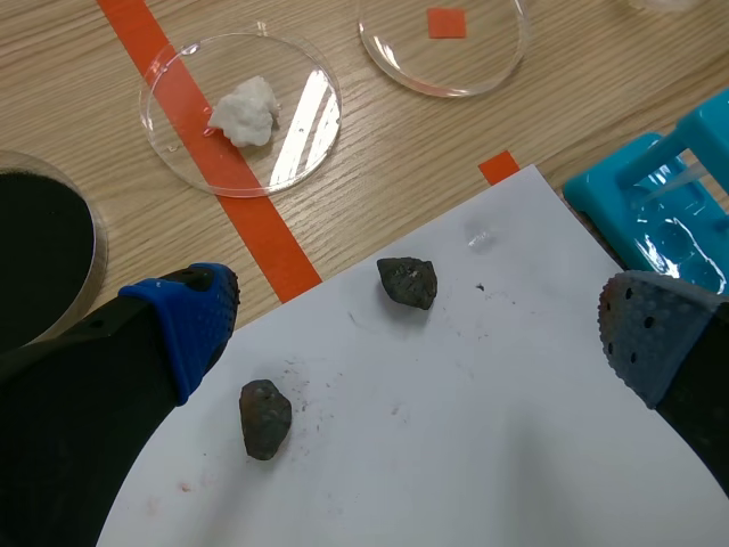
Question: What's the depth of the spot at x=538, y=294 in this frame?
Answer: About 20.7 cm.

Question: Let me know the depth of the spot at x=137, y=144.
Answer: About 20.5 cm.

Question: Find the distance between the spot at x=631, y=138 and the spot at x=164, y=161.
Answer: About 23.9 cm.

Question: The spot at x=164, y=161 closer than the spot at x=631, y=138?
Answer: Yes.

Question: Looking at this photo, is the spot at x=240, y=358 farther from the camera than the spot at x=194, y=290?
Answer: Yes.

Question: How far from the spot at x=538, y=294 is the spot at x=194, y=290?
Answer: About 16.2 cm.

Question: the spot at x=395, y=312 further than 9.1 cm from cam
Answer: Yes.

